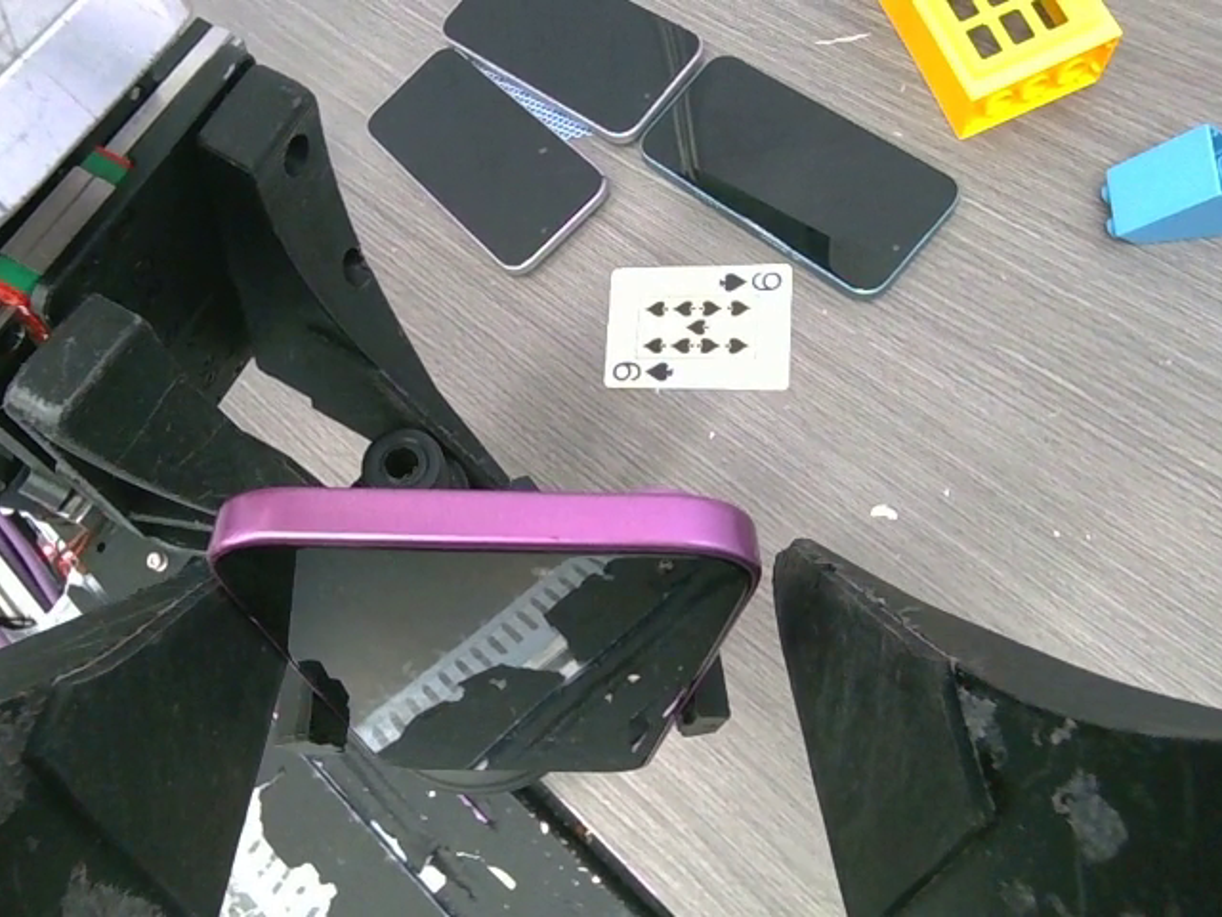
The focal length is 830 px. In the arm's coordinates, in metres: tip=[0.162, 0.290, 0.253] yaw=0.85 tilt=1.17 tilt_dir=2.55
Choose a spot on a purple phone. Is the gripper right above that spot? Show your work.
Purple phone: pixel (482, 660)
Where the gripper would land: (533, 554)
Error right in the image ~ -0.003 m
Error up in the image ~ -0.019 m
Image right, in the arm's axes = (cos(yaw), sin(yaw)) = (cos(0.85), sin(0.85)) = (0.660, 0.751)
Image up, in the arm's axes = (-sin(yaw), cos(yaw)) = (-0.751, 0.660)
Move = error right * image right + error up * image up = -0.003 * (0.660, 0.751) + (-0.019) * (-0.751, 0.660) = (0.012, -0.015) m
New position = tip + move = (0.162, 0.290) + (0.012, -0.015) = (0.174, 0.275) m
Distance to move = sqrt(0.012**2 + (-0.015)**2) = 0.019 m
Lined up (within 0.02 m)? 0.019 < 0.02, so yes
